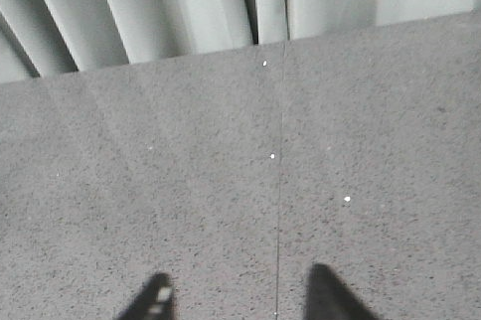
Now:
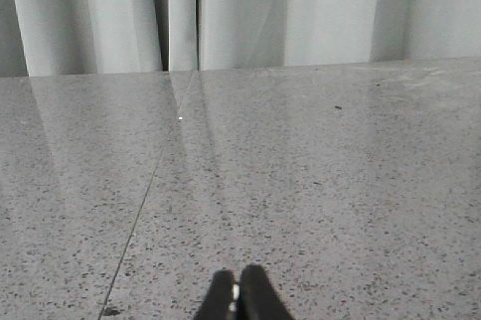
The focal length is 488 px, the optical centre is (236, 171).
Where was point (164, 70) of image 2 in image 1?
[255, 43]
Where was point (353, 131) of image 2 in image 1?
[458, 153]
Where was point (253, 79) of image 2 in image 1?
[348, 54]
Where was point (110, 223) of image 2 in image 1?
[257, 297]
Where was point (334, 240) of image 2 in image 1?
out of view
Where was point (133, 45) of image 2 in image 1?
[223, 25]
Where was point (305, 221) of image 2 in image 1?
[420, 298]
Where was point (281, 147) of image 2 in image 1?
[389, 183]
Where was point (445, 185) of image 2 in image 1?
out of view
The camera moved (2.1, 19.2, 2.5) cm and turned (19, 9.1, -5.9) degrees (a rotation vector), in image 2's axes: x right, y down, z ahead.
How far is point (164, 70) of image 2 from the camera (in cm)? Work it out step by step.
In image 1: (255, 43)
Lens distortion: small
Without the rotation = (255, 43) rotated by (-19, -9.1, 5.9) degrees = (182, 206)
Parallax in y = 206 − 70 = 136 px
Pixels from centre = 206 − 171 = 35 px
Depth = (focal length × move down − pixels from centre × move ahead) / parallax = (488 × 19.2 − 35 × 2.5) / 136 = (9369.6 − 87.5) / 136 = 9282.1 / 136 = 68.3 cm
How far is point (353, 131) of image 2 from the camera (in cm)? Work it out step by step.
In image 1: (458, 153)
Lens distortion: small
Without the rotation = (458, 153) rotated by (-19, -9.1, 5.9) degrees = (370, 335)
Parallax in y = 335 − 131 = 204 px
Pixels from centre = 335 − 171 = 164 px
Depth = (focal length × move down − pixels from centre × move ahead) / parallax = (488 × 19.2 − 164 × 2.5) / 204 = (9369.6 − 410) / 204 = 8959.6 / 204 = 43.9 cm
